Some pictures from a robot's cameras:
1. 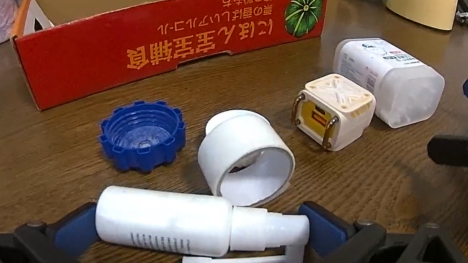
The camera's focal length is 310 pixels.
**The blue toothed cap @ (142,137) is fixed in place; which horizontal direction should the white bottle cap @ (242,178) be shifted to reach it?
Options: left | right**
left

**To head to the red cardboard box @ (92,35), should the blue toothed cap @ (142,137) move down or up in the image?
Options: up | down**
up

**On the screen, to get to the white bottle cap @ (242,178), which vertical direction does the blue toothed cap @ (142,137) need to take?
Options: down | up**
down

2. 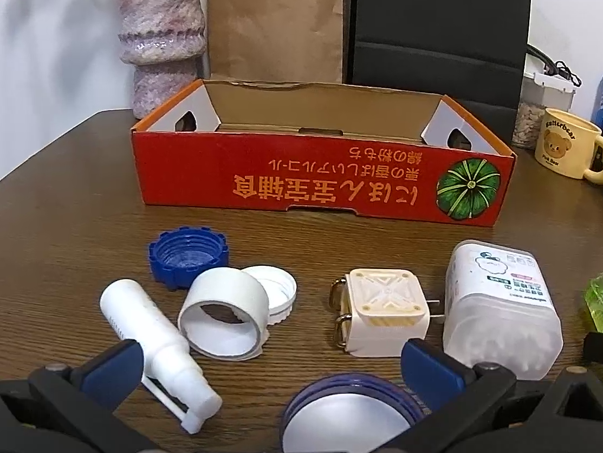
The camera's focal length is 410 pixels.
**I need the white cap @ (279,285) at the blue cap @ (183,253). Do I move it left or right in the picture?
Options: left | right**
left

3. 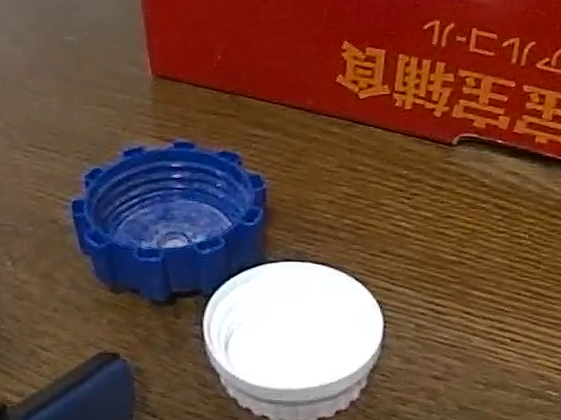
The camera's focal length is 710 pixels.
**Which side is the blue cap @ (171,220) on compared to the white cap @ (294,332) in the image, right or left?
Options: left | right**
left

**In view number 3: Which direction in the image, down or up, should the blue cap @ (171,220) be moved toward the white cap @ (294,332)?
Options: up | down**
down

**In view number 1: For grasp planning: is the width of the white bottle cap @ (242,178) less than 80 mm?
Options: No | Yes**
Yes

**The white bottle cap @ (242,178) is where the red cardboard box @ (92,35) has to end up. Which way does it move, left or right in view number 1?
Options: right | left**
right

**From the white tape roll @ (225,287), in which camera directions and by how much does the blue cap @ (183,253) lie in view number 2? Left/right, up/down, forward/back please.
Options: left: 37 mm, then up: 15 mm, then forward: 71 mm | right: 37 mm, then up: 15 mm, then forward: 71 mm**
left: 37 mm, then up: 15 mm, then forward: 71 mm

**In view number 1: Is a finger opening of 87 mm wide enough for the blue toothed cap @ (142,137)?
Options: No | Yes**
Yes

